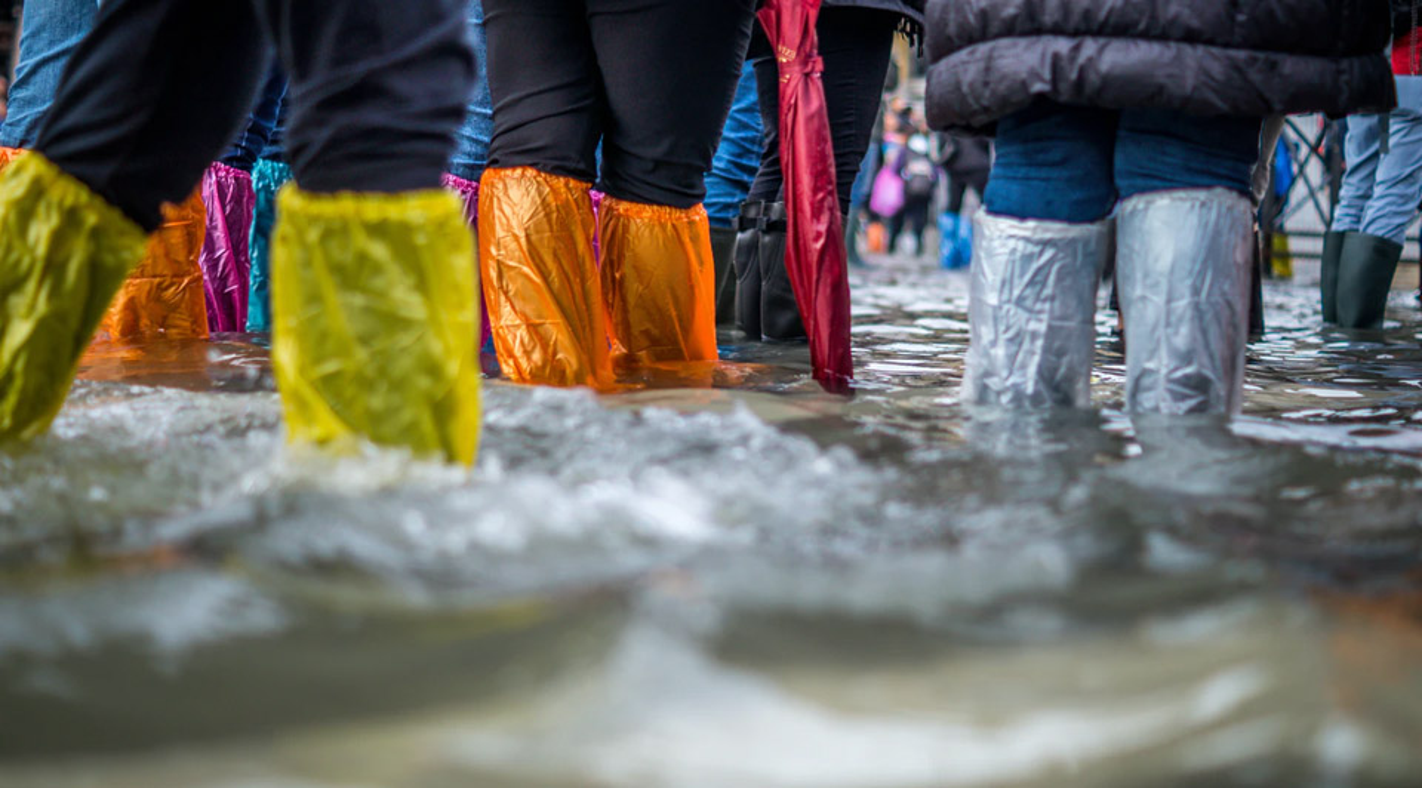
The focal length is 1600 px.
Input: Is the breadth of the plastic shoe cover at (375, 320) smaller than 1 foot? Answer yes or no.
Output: Yes.
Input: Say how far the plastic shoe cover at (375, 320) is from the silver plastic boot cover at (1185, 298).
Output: Approximately 3.1 feet.
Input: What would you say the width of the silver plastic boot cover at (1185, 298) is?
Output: Around 0.5 feet, I'd say.
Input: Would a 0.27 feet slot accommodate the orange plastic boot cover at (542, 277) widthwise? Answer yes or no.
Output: No.
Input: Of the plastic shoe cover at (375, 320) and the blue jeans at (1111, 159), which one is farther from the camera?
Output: The blue jeans is more distant.
